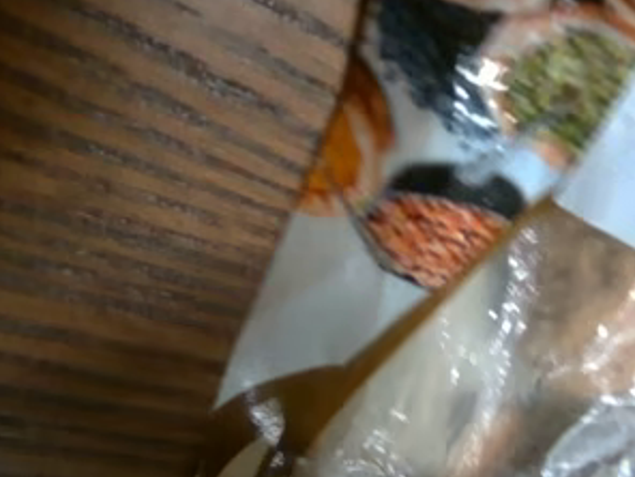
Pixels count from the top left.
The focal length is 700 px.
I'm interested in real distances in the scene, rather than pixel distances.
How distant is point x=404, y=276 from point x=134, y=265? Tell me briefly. The distance is about 31 millimeters.
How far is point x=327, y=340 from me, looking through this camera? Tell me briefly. 85 millimeters or so.
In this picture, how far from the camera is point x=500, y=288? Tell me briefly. Estimated at 88 millimeters.
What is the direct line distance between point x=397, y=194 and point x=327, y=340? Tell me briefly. Estimated: 20 millimeters.
